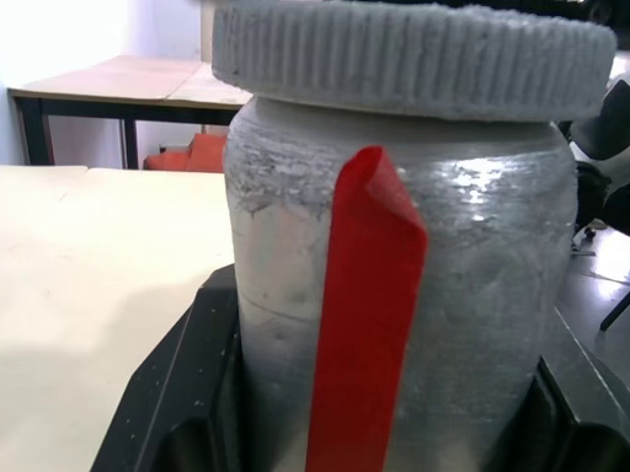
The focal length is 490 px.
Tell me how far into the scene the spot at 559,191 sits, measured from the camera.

2.4 inches

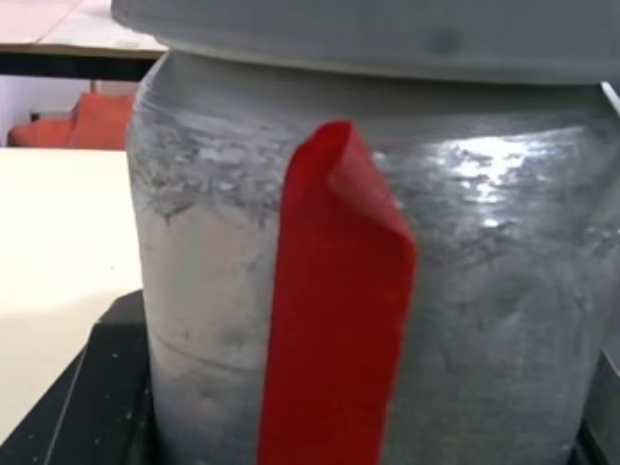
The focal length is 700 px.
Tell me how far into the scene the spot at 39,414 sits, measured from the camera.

2.5 inches

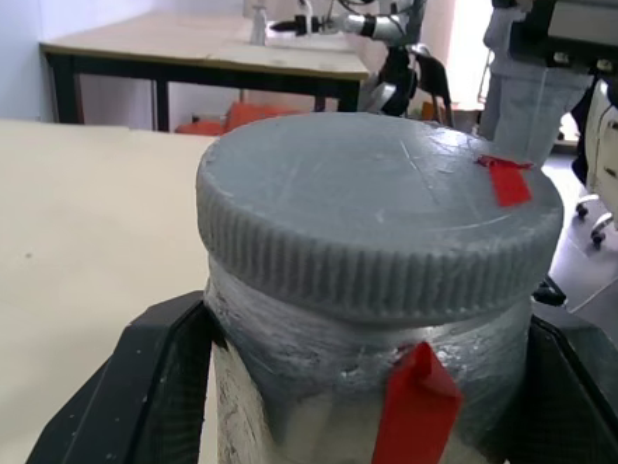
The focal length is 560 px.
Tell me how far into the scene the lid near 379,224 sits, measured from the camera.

2.6 inches

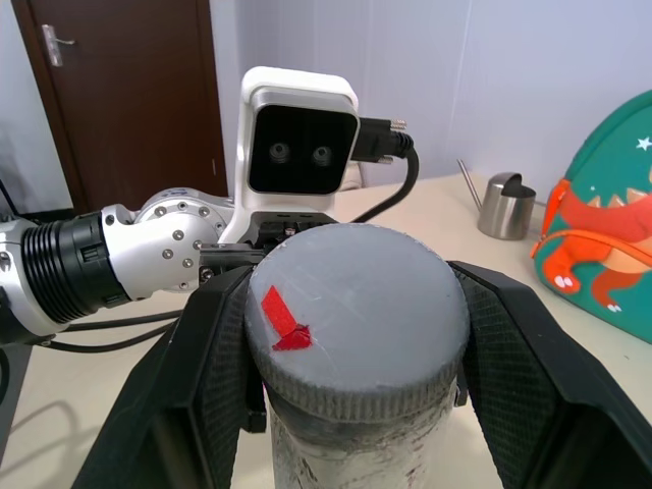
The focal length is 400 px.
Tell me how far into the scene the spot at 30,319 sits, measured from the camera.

8.3 inches

